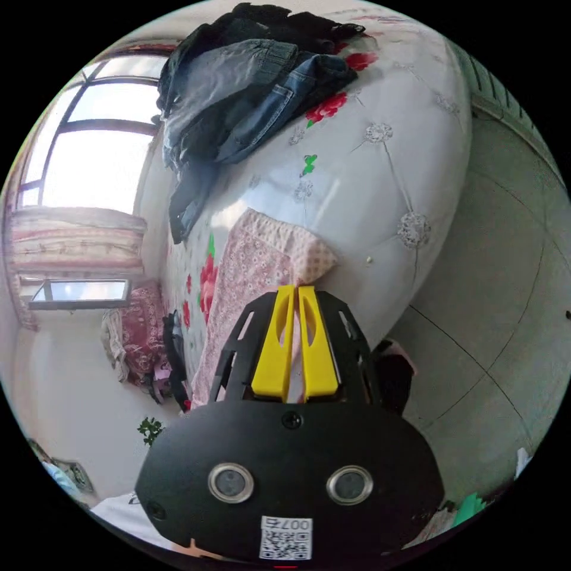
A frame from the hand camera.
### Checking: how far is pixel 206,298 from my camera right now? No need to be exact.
428 millimetres

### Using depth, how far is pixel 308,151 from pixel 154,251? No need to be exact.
1872 millimetres

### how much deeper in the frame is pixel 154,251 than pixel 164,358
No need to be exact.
278 millimetres

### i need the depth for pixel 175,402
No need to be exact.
1110 millimetres

